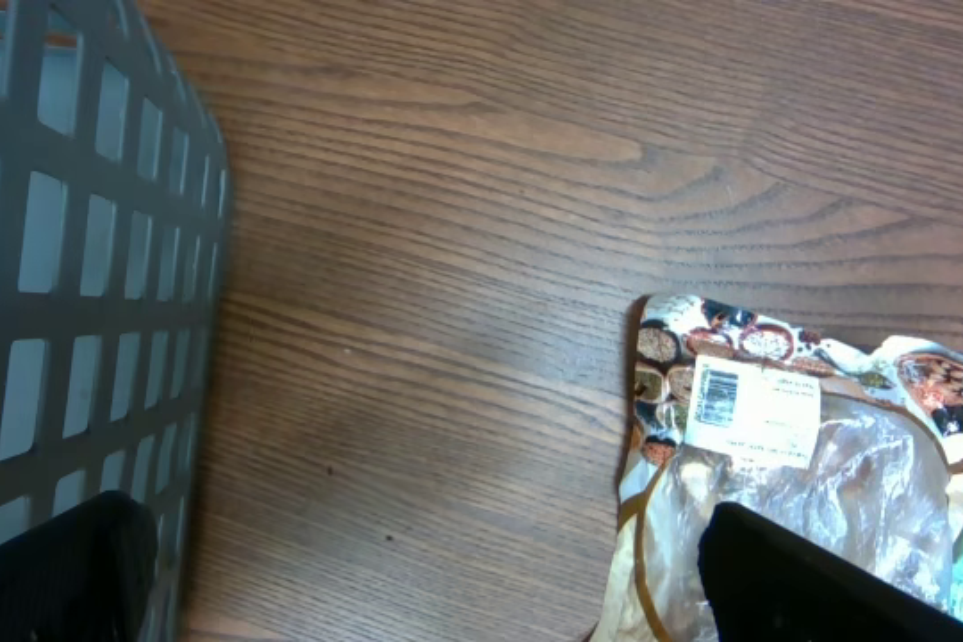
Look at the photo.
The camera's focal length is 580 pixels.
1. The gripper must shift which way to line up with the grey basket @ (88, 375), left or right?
left
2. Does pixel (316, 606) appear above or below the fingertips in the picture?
Below.
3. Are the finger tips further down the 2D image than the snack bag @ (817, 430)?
Yes.
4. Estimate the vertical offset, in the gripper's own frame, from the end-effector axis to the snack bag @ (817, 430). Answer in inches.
down: 2.9
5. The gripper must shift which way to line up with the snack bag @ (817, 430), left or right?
right
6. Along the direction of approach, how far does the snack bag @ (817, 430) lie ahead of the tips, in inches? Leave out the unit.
5.0
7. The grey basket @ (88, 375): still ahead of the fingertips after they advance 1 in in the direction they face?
Yes.
